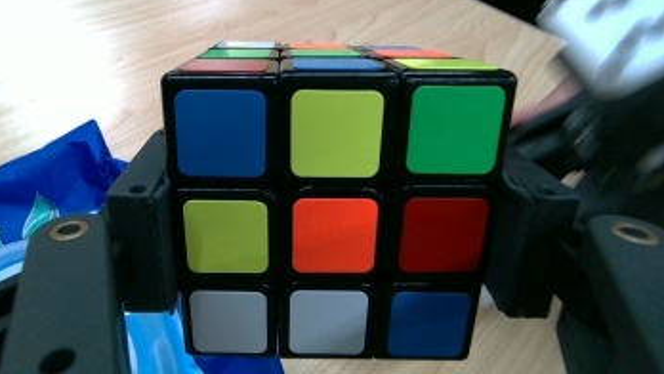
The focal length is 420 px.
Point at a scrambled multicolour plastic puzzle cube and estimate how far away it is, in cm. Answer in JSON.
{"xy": [334, 203], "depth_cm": 7.2}
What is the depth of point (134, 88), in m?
0.302
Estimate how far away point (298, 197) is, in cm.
7.2
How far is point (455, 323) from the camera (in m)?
0.078
